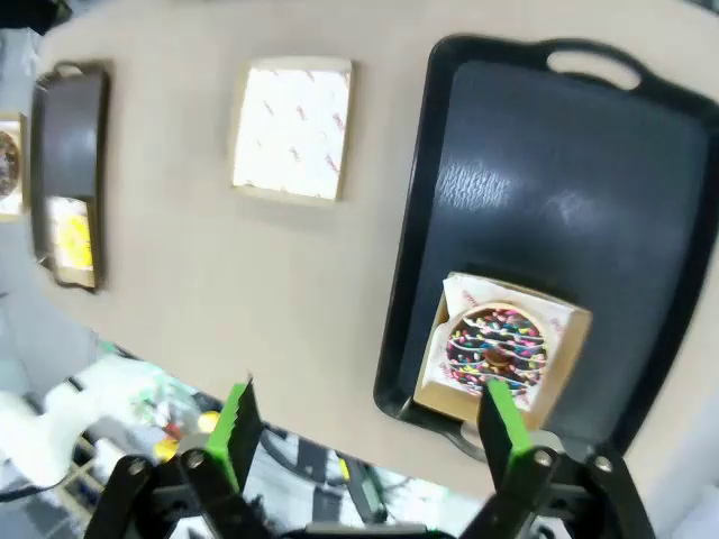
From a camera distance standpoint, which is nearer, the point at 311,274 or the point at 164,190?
the point at 311,274

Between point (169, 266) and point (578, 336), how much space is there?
50.7 centimetres

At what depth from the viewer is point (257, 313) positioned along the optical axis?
1.606 feet

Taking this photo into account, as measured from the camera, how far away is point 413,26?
0.331 m

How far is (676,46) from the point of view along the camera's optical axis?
242mm

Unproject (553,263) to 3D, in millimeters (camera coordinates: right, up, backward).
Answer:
(174, 15, -341)

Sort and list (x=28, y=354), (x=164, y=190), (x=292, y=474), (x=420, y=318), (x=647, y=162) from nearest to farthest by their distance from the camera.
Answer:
(x=647, y=162) → (x=420, y=318) → (x=164, y=190) → (x=292, y=474) → (x=28, y=354)

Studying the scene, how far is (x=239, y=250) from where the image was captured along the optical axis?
47.3 cm

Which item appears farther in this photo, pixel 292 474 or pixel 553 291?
pixel 292 474

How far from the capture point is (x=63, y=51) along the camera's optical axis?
1.715 ft

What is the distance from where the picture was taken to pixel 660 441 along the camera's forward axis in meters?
0.346

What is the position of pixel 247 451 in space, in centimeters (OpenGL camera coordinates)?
(-3.6, -5.5, -11.8)

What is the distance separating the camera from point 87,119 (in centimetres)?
52.5

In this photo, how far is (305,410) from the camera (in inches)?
19.97

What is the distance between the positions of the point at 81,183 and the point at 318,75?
1.543 feet

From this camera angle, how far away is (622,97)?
0.908 ft

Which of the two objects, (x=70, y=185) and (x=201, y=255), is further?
(x=70, y=185)

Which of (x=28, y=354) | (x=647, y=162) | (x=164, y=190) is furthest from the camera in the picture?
(x=28, y=354)

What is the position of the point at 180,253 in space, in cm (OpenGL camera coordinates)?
(-24.2, 3.5, -51.2)

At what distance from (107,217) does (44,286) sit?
0.355m

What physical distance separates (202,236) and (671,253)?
521 millimetres

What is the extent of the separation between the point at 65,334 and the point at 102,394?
6.995 ft

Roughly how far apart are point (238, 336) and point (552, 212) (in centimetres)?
39.7
